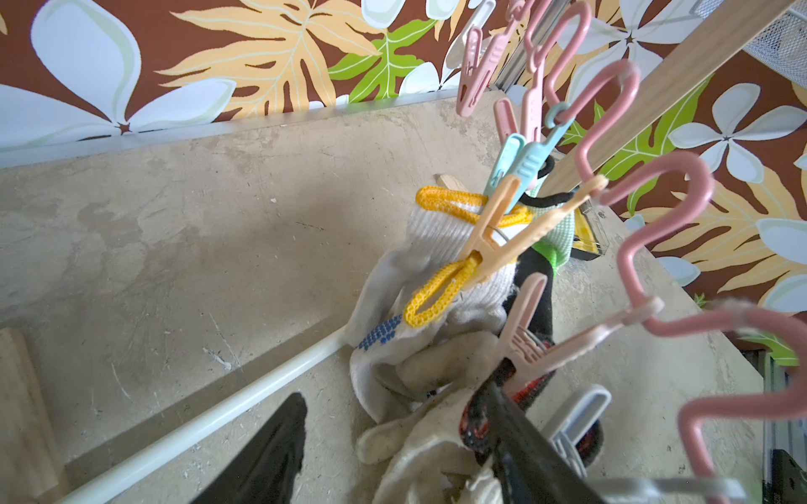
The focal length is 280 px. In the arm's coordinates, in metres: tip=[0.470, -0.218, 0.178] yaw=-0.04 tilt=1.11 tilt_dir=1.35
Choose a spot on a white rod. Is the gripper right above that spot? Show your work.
White rod: at (196, 422)
Going straight down, the gripper lands at: (329, 434)
Gap right in the picture ≈ -0.091 m
Gap up in the picture ≈ 0.004 m
Picture right, in the arm's axes = (cos(yaw), sin(yaw)) = (cos(-0.04), sin(-0.04)) = (0.999, -0.040)
Picture up, in the arm's axes = (-sin(yaw), cos(yaw)) = (0.040, 0.999)
Move = gap right · picture right + gap up · picture up = -0.091 · (0.999, -0.040) + 0.004 · (0.040, 0.999) = (-0.091, 0.008) m
New position = tip + move = (0.470, -0.218) + (-0.091, 0.008) = (0.379, -0.210) m
Distance to move = √((-0.091)² + 0.008²) = 0.091 m
Lined up (within 0.02 m)? 0.091 ≥ 0.02, so no
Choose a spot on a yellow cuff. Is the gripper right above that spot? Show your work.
Yellow cuff: at (440, 198)
Going straight down, the gripper lands at: (329, 434)
Gap right in the picture ≈ 0.023 m
Gap up in the picture ≈ 0.098 m
Picture right, in the arm's axes = (cos(yaw), sin(yaw)) = (cos(-0.04), sin(-0.04)) = (0.999, -0.040)
Picture up, in the arm's axes = (-sin(yaw), cos(yaw)) = (0.040, 0.999)
Move = gap right · picture right + gap up · picture up = 0.023 · (0.999, -0.040) + 0.098 · (0.040, 0.999) = (0.027, 0.097) m
New position = tip + move = (0.470, -0.218) + (0.027, 0.097) = (0.497, -0.121) m
Distance to move = √(0.027² + 0.097²) = 0.101 m
Lined up (within 0.02 m)? 0.101 ≥ 0.02, so no
